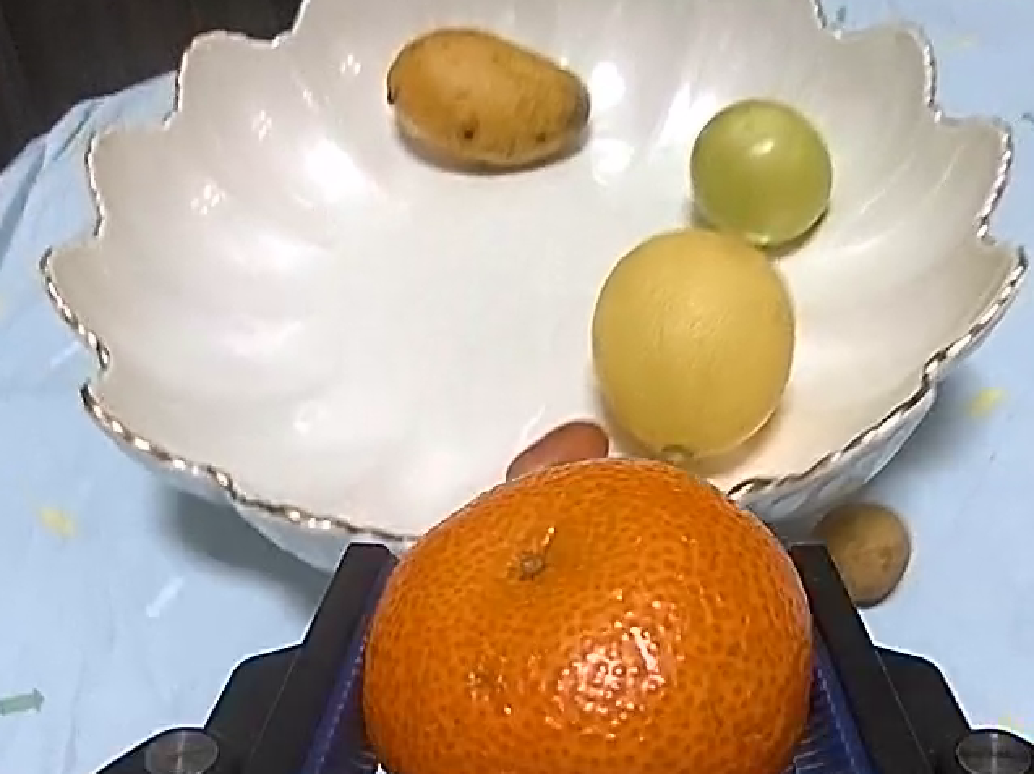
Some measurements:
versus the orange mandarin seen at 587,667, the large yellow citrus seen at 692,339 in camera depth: farther
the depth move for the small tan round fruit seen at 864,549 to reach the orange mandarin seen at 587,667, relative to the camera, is closer
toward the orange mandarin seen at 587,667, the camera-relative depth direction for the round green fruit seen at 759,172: closer
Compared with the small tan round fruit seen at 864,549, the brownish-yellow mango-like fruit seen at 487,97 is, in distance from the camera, farther.
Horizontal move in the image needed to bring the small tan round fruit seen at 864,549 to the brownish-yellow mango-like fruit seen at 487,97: left.
